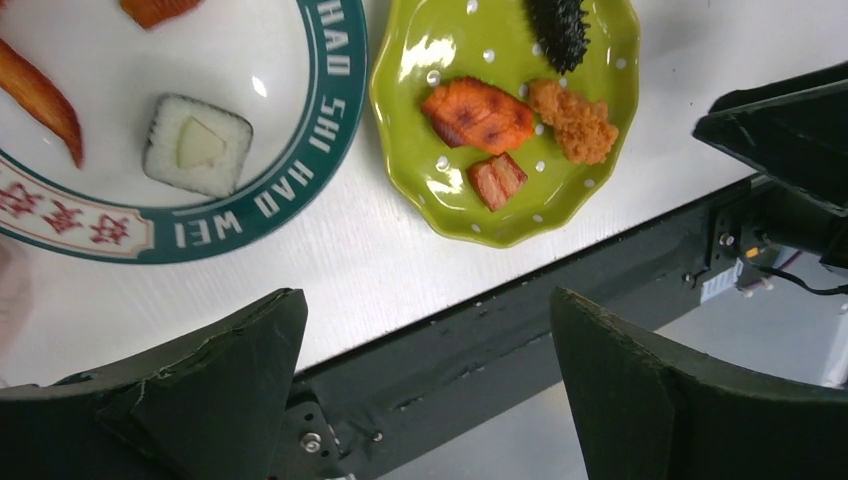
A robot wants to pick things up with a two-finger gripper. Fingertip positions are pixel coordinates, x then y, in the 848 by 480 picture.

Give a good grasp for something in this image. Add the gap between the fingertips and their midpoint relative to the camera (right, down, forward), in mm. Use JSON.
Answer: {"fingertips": [[125, 119], [265, 162]], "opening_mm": 64, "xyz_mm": [-113, -50, 213]}

